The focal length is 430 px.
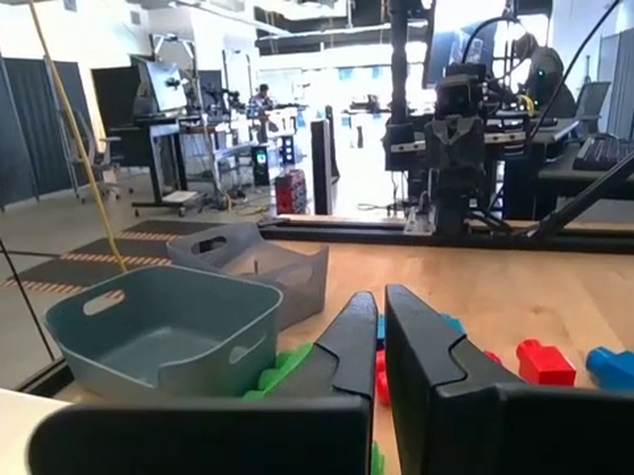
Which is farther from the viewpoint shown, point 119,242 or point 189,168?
point 189,168

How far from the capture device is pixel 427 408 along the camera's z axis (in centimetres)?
6.4

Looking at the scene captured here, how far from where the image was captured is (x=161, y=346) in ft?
1.596

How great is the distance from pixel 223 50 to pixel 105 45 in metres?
1.185

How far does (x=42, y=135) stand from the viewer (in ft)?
14.401

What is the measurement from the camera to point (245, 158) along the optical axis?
4667mm

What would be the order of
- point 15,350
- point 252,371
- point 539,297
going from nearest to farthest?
point 252,371 → point 539,297 → point 15,350

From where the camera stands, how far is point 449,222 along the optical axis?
0.742 metres

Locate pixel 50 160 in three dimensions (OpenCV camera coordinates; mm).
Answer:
(-2746, -798, 4485)

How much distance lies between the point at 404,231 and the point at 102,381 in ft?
1.889

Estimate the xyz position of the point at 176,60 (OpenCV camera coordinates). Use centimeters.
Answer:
(-138.7, -175.6, 427.5)

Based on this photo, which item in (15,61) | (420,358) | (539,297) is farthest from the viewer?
(15,61)

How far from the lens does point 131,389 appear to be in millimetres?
353

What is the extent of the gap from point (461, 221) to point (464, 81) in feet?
0.877

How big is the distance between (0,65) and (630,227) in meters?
5.010

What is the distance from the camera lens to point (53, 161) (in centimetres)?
451.0

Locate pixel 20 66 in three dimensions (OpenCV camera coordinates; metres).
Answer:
(-2.819, -1.628, 4.143)

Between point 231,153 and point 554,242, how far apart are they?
3962 mm

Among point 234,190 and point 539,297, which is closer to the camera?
point 539,297

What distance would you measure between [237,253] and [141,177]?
15.272ft

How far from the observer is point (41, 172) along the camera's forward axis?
14.505ft

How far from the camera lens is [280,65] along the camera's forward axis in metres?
4.402

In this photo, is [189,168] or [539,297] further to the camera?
[189,168]
